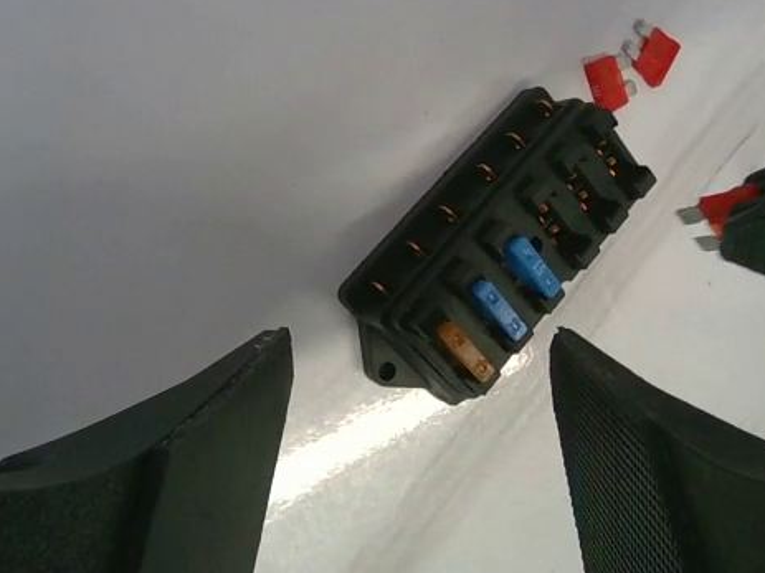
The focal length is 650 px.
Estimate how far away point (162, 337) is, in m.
0.168
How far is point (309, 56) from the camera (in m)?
0.180
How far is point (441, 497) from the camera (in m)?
0.209
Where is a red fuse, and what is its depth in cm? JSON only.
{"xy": [653, 56], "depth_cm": 23.1}
